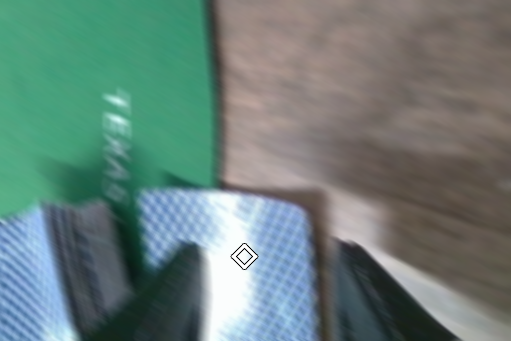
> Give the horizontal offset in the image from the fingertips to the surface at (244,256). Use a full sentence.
To be in line with the surface at (244,256), the fingertips should slide 7 millimetres left.
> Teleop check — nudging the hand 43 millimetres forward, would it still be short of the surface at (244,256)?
No
